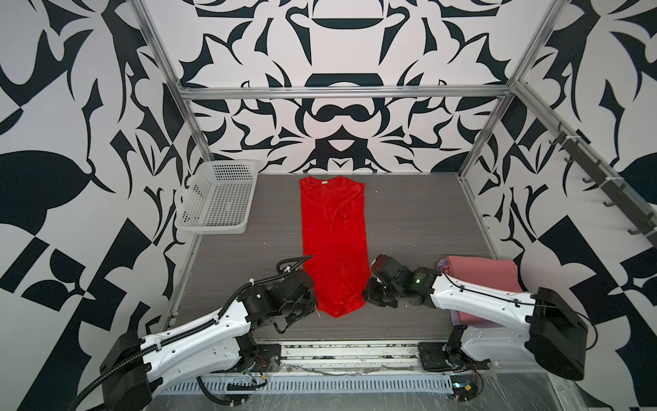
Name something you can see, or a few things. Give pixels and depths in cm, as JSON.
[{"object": "white plastic basket", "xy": [218, 197], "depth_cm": 114.3}]
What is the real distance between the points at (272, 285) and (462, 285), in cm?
41.9
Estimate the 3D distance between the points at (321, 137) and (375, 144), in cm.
24.5
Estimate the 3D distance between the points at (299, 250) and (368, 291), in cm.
34.5
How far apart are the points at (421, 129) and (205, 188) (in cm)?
97.1
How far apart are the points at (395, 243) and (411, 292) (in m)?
0.414
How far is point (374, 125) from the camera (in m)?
1.087
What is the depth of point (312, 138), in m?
1.136
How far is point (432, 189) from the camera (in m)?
1.223
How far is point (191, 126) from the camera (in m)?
1.043
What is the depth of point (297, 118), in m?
1.070
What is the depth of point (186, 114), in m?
1.019
